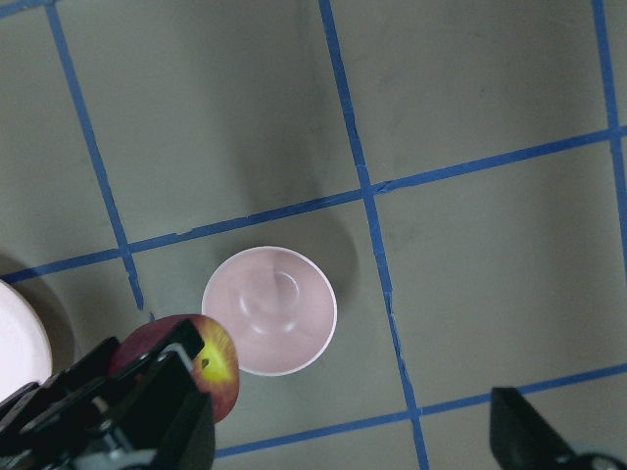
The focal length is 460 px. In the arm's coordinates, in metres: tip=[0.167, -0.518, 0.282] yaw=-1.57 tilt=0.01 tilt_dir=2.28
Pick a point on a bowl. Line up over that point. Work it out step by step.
Bowl: at (270, 298)
Where the gripper would land: (332, 262)
Offset right in the image ≈ -0.062 m
Offset up in the image ≈ -0.036 m
Image right, in the arm's axes = (cos(yaw), sin(yaw)) = (cos(-1.57), sin(-1.57)) = (0.001, -1.000)
Image up, in the arm's axes = (-sin(yaw), cos(yaw)) = (1.000, 0.001)
Move = offset right · image right + offset up · image up = -0.062 · (0.001, -1.000) + (-0.036) · (1.000, 0.001) = (-0.036, 0.062) m
Goal = tip + move = (0.167, -0.518) + (-0.036, 0.062) = (0.131, -0.456) m
Distance to move = √((-0.036)² + 0.062²) = 0.072 m
Lined up to begin with (within 0.02 m)? 0.072 ≥ 0.02, so no
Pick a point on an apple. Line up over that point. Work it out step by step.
Apple: at (217, 367)
Where the gripper would land: (332, 262)
Offset right in the image ≈ -0.077 m
Offset up in the image ≈ -0.037 m
Image right, in the arm's axes = (cos(yaw), sin(yaw)) = (cos(-1.57), sin(-1.57)) = (0.001, -1.000)
Image up, in the arm's axes = (-sin(yaw), cos(yaw)) = (1.000, 0.001)
Move = offset right · image right + offset up · image up = -0.077 · (0.001, -1.000) + (-0.037) · (1.000, 0.001) = (-0.037, 0.077) m
Goal = tip + move = (0.167, -0.518) + (-0.037, 0.077) = (0.130, -0.441) m
Distance to move = √((-0.037)² + 0.077²) = 0.085 m
Lined up to begin with (within 0.02 m)? 0.085 ≥ 0.02, so no
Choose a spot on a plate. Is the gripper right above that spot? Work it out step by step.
Plate: at (24, 347)
Where the gripper would land: (332, 262)
Offset right in the image ≈ -0.308 m
Offset up in the image ≈ -0.077 m
Image right, in the arm's axes = (cos(yaw), sin(yaw)) = (cos(-1.57), sin(-1.57)) = (0.001, -1.000)
Image up, in the arm's axes = (-sin(yaw), cos(yaw)) = (1.000, 0.001)
Move = offset right · image right + offset up · image up = -0.308 · (0.001, -1.000) + (-0.077) · (1.000, 0.001) = (-0.077, 0.308) m
Goal = tip + move = (0.167, -0.518) + (-0.077, 0.308) = (0.090, -0.210) m
Distance to move = √((-0.077)² + 0.308²) = 0.317 m
Lined up (within 0.02 m)? 0.317 ≥ 0.02, so no
